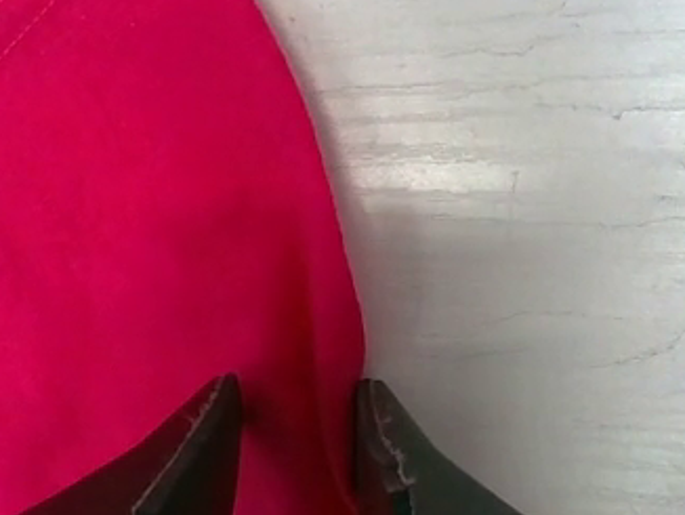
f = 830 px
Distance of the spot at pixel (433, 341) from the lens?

The distance between the lens and the spot at pixel (433, 341) is 14.2 cm.

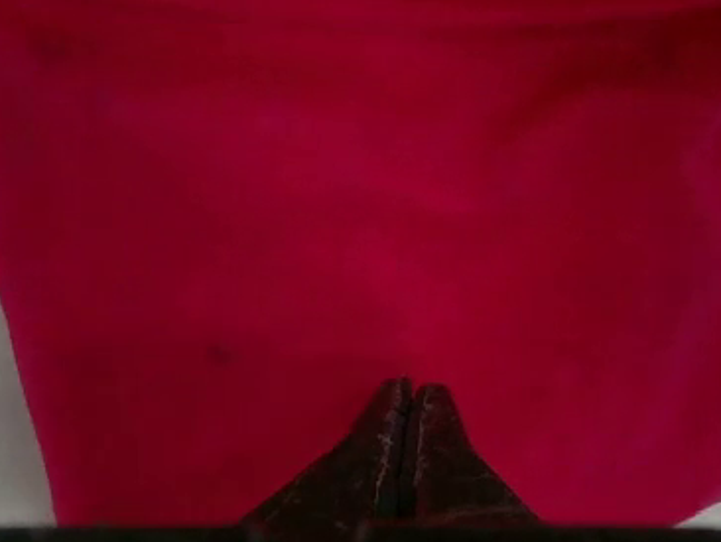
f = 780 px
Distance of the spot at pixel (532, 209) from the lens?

The distance between the lens and the spot at pixel (532, 209) is 17.6 cm.

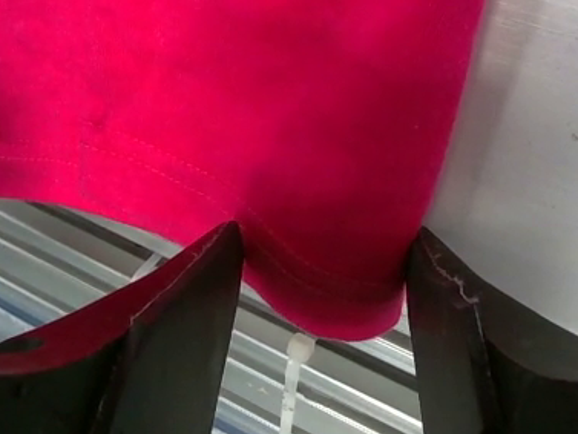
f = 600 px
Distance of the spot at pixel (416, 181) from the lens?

The distance between the lens and the spot at pixel (416, 181) is 13.0 cm.

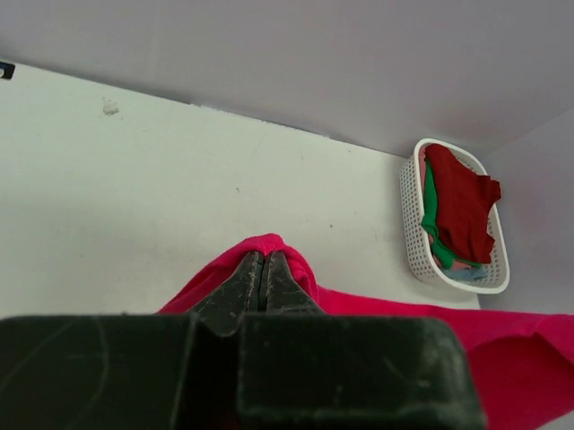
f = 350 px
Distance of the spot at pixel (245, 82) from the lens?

The distance between the lens and the spot at pixel (245, 82) is 65.9 cm.

